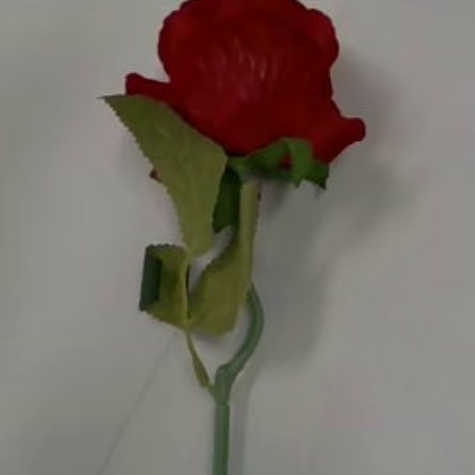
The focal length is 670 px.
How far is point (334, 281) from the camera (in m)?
0.252
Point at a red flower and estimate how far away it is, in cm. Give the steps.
Location: (249, 63)
Opposite edges: (171, 15), (357, 141)
Size in the image = sqrt((357 - 171)**2 + (141 - 15)**2) = 225 px
Physical size ~ 8.3 cm
Distance = focal length * physical size / size in the image = 670 * 8.3 / 225 = 24.7 cm
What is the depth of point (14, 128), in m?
0.346
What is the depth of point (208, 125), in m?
0.237
